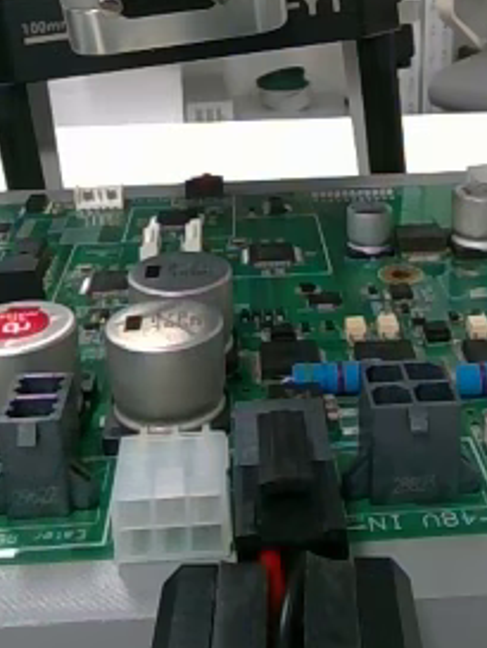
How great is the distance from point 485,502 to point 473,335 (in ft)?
0.147

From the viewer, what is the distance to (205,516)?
12.7 centimetres

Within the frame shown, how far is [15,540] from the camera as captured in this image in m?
0.135

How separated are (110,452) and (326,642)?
0.064 metres

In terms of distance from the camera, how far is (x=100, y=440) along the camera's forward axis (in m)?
0.155

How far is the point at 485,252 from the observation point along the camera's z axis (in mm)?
200

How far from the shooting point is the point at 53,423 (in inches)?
5.37

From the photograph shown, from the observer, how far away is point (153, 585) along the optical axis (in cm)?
12.3

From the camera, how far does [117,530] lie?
0.127 metres

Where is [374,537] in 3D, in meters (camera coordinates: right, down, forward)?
(0.017, 0.027, 0.127)

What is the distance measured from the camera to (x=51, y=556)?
0.430 ft

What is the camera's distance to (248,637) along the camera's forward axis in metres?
0.098

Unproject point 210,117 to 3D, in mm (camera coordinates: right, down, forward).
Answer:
(-92, -571, 2535)

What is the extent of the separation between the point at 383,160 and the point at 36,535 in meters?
0.156

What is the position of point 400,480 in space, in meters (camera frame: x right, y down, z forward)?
(0.022, 0.021, 0.132)
